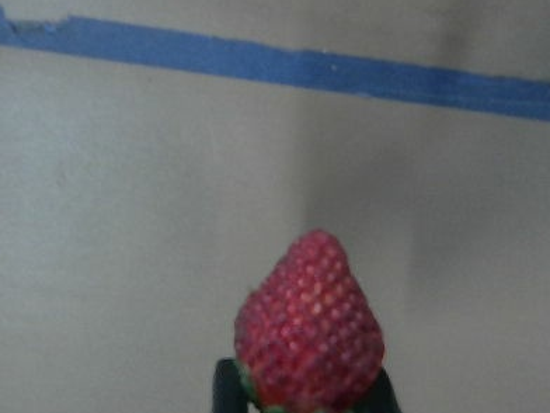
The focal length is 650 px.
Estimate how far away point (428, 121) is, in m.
0.170
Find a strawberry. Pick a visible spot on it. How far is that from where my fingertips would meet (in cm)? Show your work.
Where the fingertips would meet: at (298, 401), depth: about 16.0 cm
Strawberry: at (307, 332), depth: about 13.0 cm
Forward = object depth - fingertip depth = 13.0 - 16.0 = -3.0 cm
Right of the fingertips: about 0.0 cm
Down from the fingertips: about -2.5 cm
Distance = sqrt(forward^2 + right^2 + down^2) = sqrt((-3.0)^2 + 0.0^2 + (-2.5)^2) = 3.9 cm
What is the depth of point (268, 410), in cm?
13.2
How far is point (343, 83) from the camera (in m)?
0.167
